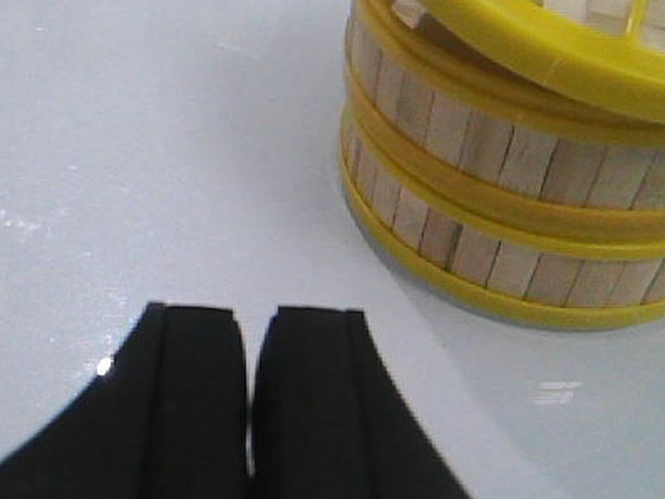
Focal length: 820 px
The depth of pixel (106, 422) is 8 cm.
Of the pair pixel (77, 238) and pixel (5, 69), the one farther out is pixel (5, 69).
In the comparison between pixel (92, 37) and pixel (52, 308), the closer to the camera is pixel (52, 308).
